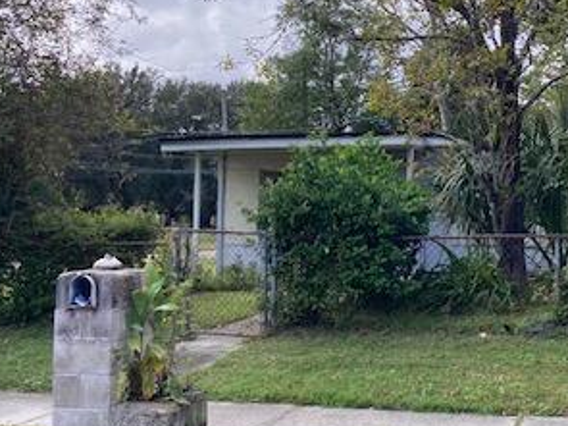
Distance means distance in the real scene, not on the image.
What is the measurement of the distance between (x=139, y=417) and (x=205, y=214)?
33559mm

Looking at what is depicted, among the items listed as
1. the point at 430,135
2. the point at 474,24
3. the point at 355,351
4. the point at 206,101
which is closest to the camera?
the point at 355,351

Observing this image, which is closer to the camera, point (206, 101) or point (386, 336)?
point (386, 336)

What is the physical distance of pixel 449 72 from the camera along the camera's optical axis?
13216 millimetres

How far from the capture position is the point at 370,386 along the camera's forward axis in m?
9.02

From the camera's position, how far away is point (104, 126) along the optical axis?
14777 millimetres

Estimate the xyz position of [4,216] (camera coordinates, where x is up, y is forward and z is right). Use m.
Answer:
(-0.03, 13.80, -3.67)

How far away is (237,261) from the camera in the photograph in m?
19.4

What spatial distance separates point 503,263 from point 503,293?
76cm

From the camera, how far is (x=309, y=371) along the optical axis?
32.4 feet

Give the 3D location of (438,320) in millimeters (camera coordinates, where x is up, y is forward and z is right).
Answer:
(-1308, 12080, 1868)

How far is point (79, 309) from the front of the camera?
7161 mm

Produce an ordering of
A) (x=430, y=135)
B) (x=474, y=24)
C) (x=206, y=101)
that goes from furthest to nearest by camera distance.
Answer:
(x=206, y=101)
(x=430, y=135)
(x=474, y=24)

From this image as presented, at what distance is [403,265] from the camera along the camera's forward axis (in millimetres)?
12487

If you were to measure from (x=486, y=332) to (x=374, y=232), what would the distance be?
186 centimetres

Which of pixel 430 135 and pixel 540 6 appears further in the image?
pixel 430 135

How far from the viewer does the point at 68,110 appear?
46.2ft

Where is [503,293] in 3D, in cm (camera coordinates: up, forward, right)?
(-101, 1227, 272)

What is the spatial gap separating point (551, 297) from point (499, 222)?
1605 mm

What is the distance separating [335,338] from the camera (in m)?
11.7

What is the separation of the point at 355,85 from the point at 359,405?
118ft

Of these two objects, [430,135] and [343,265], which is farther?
[430,135]

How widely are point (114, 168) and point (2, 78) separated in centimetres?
1795
